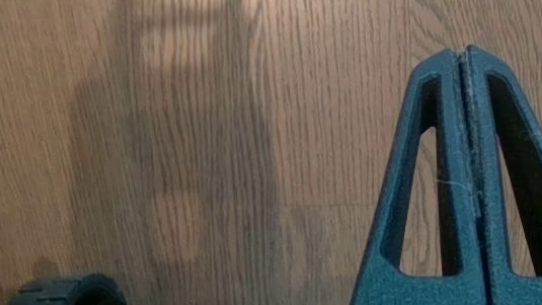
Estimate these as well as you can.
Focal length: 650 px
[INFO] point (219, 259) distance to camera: 24.9 in
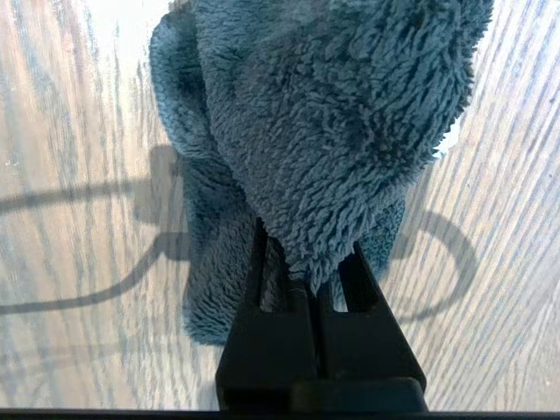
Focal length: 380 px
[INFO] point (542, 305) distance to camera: 7.6 in
